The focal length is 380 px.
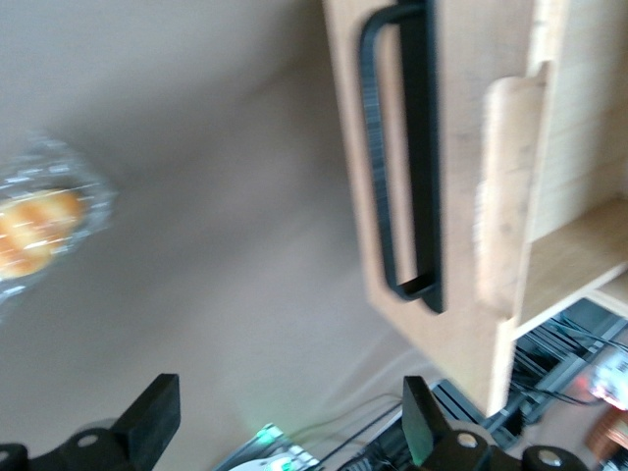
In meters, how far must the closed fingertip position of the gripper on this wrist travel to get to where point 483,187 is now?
0.14

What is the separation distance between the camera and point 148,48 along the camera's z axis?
340mm

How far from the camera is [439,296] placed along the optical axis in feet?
0.92

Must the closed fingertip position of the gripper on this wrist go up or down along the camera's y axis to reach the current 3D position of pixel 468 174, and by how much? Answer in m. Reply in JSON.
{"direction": "up", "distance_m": 0.090}

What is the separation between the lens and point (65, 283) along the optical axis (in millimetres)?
392

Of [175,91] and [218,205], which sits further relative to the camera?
[218,205]

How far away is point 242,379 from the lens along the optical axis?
560mm

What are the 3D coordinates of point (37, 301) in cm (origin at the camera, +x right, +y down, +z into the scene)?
(-28.7, 6.3, 38.9)

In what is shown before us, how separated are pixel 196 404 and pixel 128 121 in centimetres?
39.3

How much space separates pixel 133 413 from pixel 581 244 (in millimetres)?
444

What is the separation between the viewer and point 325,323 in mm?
589

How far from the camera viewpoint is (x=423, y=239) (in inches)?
10.39

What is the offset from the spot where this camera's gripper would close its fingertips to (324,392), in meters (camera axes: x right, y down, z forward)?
(0.025, 0.212, 0.497)

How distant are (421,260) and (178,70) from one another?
28.3 cm

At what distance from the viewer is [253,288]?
50.2 cm

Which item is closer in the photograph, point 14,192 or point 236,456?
point 14,192

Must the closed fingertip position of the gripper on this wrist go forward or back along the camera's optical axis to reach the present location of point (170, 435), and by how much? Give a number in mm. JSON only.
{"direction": "back", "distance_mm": 26}

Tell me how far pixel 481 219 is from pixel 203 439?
54.4cm

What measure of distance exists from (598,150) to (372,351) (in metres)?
0.45

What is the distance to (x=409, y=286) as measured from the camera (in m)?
0.28

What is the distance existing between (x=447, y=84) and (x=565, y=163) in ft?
0.82

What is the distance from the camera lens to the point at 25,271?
0.37m

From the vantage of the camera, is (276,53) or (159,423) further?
(276,53)

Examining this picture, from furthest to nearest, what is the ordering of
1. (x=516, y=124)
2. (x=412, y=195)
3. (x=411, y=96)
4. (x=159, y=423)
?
(x=412, y=195) > (x=411, y=96) > (x=516, y=124) > (x=159, y=423)

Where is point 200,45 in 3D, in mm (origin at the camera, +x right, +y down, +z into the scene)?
(-110, -184, 357)

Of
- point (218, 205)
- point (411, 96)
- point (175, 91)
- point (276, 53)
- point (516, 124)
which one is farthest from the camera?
point (218, 205)

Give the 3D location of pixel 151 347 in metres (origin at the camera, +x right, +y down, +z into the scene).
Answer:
(-0.205, 0.133, 0.470)
